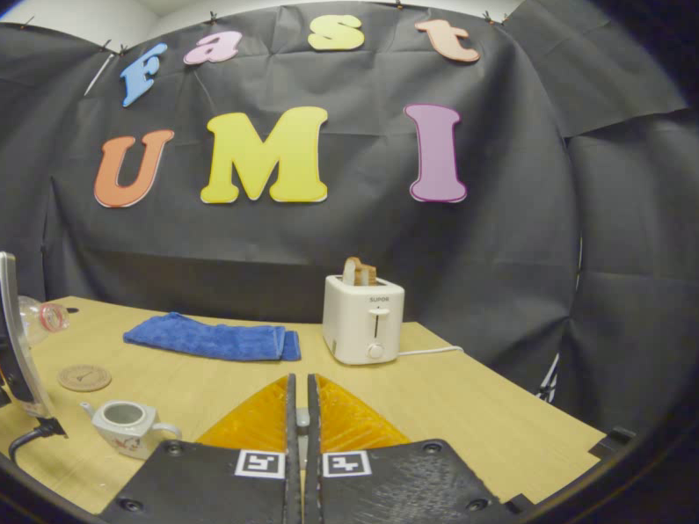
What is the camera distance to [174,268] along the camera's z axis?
2.202ft

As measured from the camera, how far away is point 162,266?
2.193 ft

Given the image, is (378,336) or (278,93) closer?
(378,336)

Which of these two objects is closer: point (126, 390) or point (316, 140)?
point (126, 390)

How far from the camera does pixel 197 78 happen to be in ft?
2.291

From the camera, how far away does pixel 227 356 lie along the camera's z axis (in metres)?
0.468

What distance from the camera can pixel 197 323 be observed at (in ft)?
1.911

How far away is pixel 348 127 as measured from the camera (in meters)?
0.691

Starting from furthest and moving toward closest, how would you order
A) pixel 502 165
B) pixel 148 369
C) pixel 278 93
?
pixel 278 93, pixel 502 165, pixel 148 369

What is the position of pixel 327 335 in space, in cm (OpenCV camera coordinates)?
(-4.4, 18.1, 59.5)

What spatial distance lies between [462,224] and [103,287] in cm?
111.2

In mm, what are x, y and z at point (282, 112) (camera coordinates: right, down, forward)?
(-178, -491, 699)

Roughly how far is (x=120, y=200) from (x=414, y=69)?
3.517 feet

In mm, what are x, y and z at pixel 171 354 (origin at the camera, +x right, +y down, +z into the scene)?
(-333, 211, 440)

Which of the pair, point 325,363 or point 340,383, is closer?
point 340,383

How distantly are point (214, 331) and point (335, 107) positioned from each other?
2.430 feet

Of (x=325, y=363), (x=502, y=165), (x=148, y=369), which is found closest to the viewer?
(x=148, y=369)

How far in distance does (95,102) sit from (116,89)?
0.133m

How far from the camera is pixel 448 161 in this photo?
65.3cm

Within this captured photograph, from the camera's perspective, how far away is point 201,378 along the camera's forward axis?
14.87 inches

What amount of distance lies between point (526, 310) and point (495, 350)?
0.479 feet

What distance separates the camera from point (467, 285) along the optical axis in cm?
69.8

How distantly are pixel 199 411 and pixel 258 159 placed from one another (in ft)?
2.246
